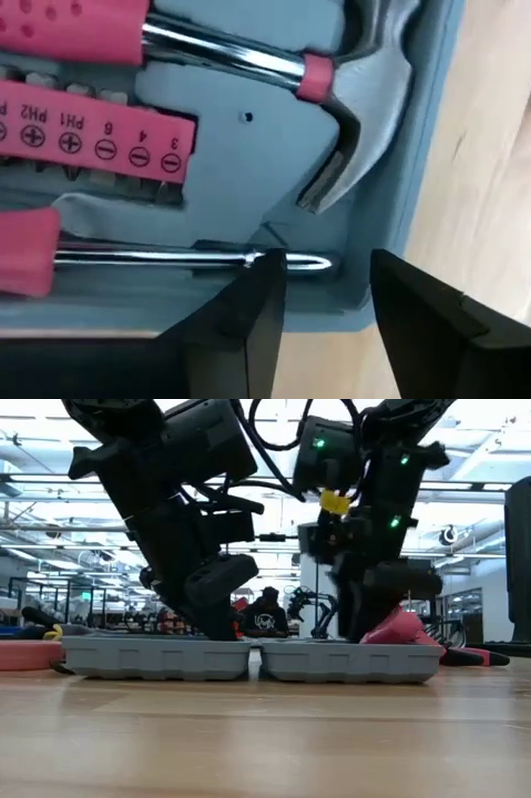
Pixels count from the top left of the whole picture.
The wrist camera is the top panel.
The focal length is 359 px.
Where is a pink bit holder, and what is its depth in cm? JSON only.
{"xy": [77, 132], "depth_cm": 9.2}
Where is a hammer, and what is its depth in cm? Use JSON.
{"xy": [351, 105], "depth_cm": 10.8}
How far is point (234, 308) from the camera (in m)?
0.067
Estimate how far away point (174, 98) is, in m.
0.097
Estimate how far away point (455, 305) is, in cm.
6.9
